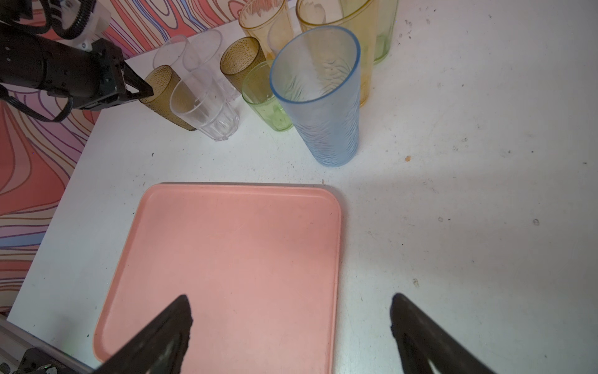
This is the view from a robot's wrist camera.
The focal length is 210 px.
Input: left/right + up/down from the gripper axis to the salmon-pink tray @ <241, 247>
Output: Left by 6.3 cm, down by 12.3 cm
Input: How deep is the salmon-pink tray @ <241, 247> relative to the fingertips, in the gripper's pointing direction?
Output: 17.4 cm
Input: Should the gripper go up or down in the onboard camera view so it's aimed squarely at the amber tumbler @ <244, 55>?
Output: Up
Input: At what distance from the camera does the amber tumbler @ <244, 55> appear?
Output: 36.8 cm
